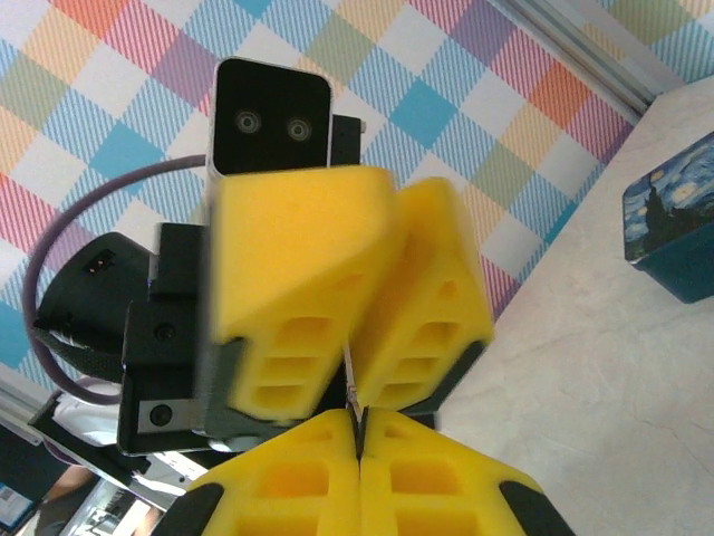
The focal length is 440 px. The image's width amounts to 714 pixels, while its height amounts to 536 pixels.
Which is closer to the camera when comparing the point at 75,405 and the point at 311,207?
the point at 311,207

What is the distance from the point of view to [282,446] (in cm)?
7.5

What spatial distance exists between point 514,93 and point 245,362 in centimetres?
80.2

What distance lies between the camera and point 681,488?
32.6cm

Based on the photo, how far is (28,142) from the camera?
0.685m

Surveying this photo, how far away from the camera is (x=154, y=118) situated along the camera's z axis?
699 millimetres

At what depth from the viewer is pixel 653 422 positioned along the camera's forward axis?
0.375 meters

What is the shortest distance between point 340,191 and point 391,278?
22 millimetres

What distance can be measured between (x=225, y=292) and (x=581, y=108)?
2.826 feet

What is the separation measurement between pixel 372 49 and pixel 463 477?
2.514 ft

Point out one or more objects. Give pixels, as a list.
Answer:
- key [351, 393]

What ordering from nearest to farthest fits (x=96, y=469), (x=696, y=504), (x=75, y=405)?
(x=696, y=504), (x=75, y=405), (x=96, y=469)

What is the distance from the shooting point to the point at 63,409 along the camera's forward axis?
1.223ft

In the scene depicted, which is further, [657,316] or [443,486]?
[657,316]

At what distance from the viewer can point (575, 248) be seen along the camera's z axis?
2.125ft

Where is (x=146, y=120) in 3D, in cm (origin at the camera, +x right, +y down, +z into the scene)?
(-32.9, -24.0, 69.8)

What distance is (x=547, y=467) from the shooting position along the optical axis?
1.460ft

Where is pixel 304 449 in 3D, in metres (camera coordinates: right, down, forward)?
(-0.008, 0.030, 0.073)
